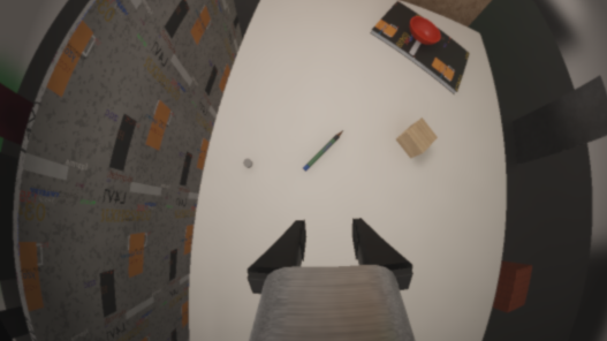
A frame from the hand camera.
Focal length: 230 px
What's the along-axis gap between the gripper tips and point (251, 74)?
28.7 cm.

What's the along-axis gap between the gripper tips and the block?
21.6 cm.

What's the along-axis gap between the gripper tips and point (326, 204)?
18.5 cm.

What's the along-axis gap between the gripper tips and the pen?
22.1 cm.

